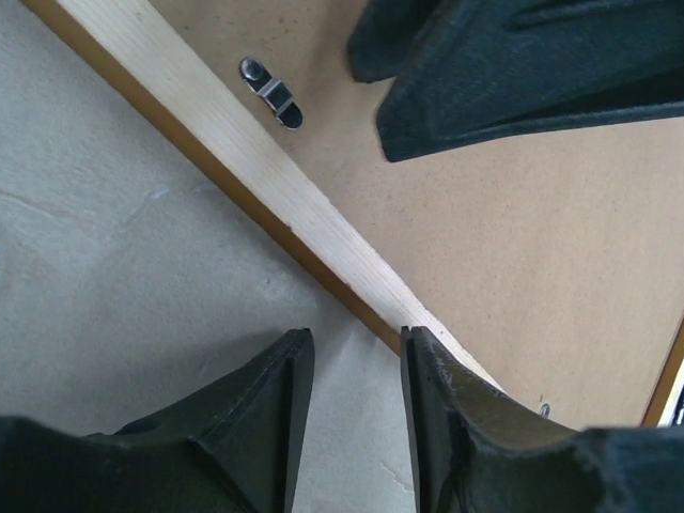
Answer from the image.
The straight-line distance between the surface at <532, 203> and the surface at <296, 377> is 14.1 centimeters.
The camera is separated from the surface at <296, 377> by 11.8 centimeters.
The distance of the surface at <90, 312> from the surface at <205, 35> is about 7.8 centimeters.
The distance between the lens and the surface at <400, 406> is 17.8 centimeters.
